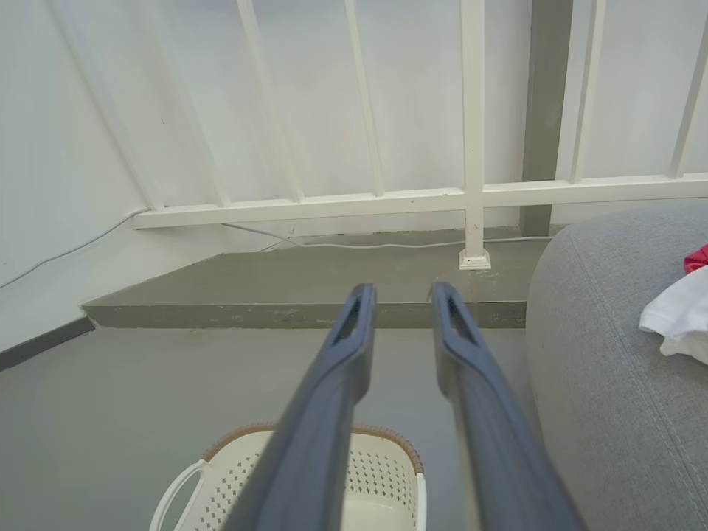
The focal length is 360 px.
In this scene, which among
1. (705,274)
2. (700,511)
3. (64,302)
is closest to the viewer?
(700,511)

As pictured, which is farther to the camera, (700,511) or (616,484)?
(616,484)

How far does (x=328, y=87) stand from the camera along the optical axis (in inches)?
35.86

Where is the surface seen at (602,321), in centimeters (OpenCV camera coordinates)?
(22.4, 5.1, 30.3)

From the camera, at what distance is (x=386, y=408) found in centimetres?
63.1

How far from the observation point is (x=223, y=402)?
28.48 inches

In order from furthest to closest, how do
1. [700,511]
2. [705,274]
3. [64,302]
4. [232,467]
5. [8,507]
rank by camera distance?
[64,302], [8,507], [232,467], [705,274], [700,511]

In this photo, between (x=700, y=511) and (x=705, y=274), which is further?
(x=705, y=274)

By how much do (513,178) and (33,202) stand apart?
1133mm

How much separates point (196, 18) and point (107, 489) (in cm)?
96.5

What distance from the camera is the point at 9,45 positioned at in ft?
2.333

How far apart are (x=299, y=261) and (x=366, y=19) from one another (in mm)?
596

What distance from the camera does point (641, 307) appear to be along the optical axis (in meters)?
0.283

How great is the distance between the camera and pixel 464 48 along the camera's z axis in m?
0.593

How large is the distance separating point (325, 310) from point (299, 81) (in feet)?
1.894

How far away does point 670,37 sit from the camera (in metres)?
0.661

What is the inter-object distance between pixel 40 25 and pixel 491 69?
930mm

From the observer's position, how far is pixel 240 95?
965 mm

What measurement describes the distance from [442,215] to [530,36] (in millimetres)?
451

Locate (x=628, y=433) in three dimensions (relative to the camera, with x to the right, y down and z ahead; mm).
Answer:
(194, 120, 234)

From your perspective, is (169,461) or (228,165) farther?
(228,165)

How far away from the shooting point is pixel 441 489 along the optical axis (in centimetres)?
50.2

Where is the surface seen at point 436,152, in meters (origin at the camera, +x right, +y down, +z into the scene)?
(0.218, -0.295, 0.931)
